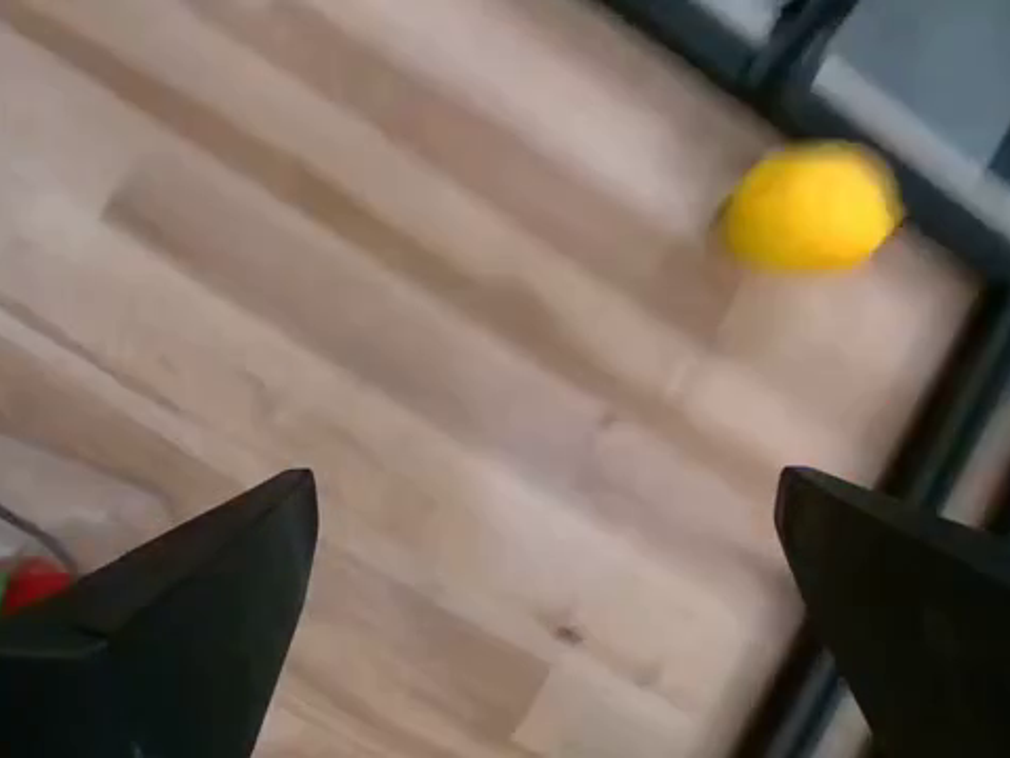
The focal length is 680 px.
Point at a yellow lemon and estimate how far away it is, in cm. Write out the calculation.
Position in the image: (811, 213)
Opposite edges: (804, 146), (816, 270)
Size in the image = √((816 - 804)² + (270 - 146)²) = 125 px
True size ≈ 4.8 cm
Distance = focal length × true size / size in the image = 680 × 4.8 / 125 = 26.1 cm
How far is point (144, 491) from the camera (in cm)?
25.7
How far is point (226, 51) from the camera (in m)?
0.264
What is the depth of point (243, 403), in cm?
26.3
